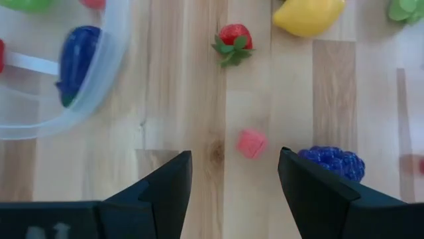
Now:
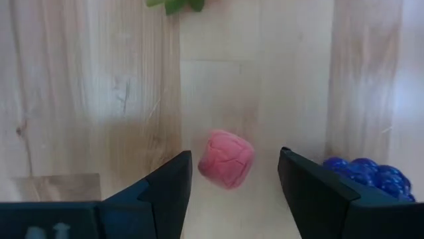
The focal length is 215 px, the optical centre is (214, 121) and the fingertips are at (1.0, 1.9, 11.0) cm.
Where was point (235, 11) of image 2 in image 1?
[256, 65]
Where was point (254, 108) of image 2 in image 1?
[267, 116]
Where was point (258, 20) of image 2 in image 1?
[269, 69]
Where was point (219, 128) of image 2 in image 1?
[247, 127]
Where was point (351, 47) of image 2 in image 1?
[325, 82]
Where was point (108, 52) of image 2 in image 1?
[189, 84]
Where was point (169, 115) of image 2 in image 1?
[219, 120]
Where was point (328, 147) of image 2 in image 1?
[315, 139]
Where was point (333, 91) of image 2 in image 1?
[316, 108]
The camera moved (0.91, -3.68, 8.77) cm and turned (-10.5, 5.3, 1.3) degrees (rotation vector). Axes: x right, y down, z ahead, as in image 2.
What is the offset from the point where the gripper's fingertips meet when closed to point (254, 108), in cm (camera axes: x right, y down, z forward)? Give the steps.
Same point in image 1: (267, 116)
Lens distortion: small
Without the rotation = (267, 116) rotated by (10.5, -5.3, -1.3) degrees = (247, 75)
Parallax in y = 75 - 108 = -33 px
Pixels from centre = 75 - 121 = -46 px
Depth = (focal length · move down - pixels from centre · move ahead) / parallax = (215 · (-3.68) - (-46) · 8.77) / (-33) = (-791.2 - (-403.42)) / (-33) = -387.78 / (-33) = 11.8 cm
Right of the camera = (x - centre x) · depth / focal length = (254 - 214) · 11.8 / 215 = 2.2 cm
Down from the camera = (y - centre y) · depth / focal length = (108 - 121) · 11.8 / 215 = -0.7 cm
From the fingertips = (right, down, depth) - fingertips = (2.2, -0.7, 11.8) - (1.0, 1.9, 11.0) = (1.2, -2.6, 0.8) cm
Between the fingers? no
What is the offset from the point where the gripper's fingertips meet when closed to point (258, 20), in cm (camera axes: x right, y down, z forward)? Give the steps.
Same point in image 1: (269, 69)
Lens distortion: small, but the shift is too small to rely on once the turn is undone
Depth ≈ 11.7 cm
Right of the camera = (x - centre x) · depth / focal length = (258 - 214) · 11.7 / 215 = 2.4 cm
Down from the camera = (y - centre y) · depth / focal length = (20 - 121) · 11.7 / 215 = -5.5 cm
From the fingertips = (right, down, depth) - fingertips = (2.4, -5.5, 11.7) - (1.0, 1.9, 11.0) = (1.4, -7.4, 0.7) cm
Between the fingers? no
